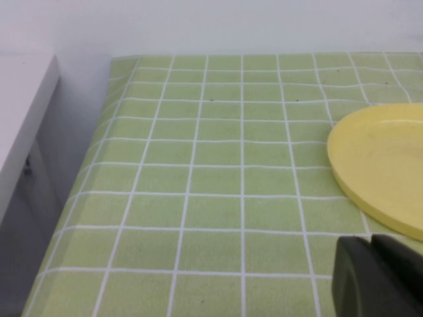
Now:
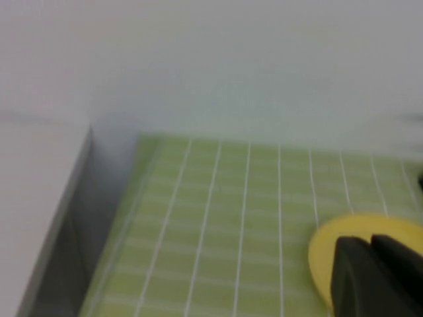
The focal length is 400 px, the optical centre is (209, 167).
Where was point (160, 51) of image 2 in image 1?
out of view
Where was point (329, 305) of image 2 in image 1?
[360, 203]
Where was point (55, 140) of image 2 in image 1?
[12, 71]
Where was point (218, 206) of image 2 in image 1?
[211, 118]
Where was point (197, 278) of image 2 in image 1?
[194, 192]
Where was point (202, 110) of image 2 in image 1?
[181, 17]
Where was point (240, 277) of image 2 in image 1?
[246, 185]
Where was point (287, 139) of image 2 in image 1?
[284, 43]
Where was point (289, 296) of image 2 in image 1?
[308, 199]
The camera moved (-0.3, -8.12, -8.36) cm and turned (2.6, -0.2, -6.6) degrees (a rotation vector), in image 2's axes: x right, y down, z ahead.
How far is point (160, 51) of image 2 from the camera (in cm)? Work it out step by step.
Same point in image 1: out of view, so can't triangulate
Estimated depth ≈ 52.9 cm
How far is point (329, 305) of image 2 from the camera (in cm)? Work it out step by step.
Same point in image 1: (360, 203)
Lens distortion: small
Without the rotation = (360, 203) rotated by (-2.6, 0.2, 6.6) degrees = (356, 239)
Disparity in y = 239 − 305 = -66 px
Pixels from centre = 239 − 167 = 72 px
Depth = (focal length × move down − pixels from centre × move ahead) ÷ disparity = (400 × (-8.12) − 72 × (-8.36)) ÷ (-66) = (-3248 − (-601.92)) ÷ (-66) = -2646.08 ÷ (-66) = 40.1 cm
